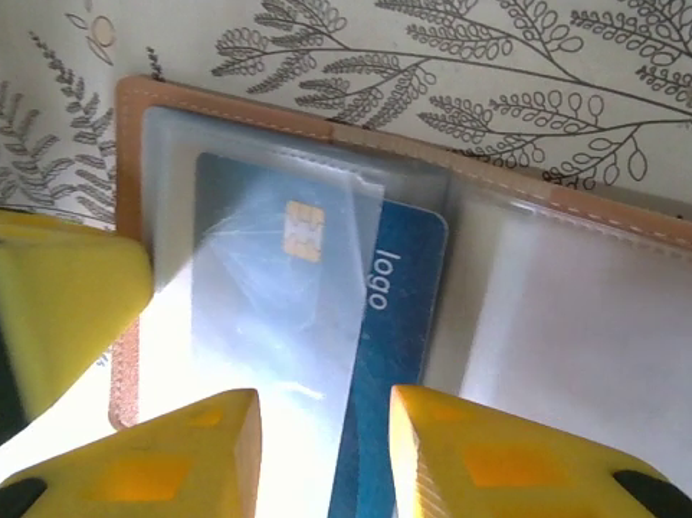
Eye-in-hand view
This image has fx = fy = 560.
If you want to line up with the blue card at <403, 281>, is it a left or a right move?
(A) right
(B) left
(A) right
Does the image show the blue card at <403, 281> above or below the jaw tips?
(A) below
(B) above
(B) above
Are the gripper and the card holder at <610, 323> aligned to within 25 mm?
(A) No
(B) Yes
(A) No
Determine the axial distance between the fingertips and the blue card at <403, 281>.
1.6 cm
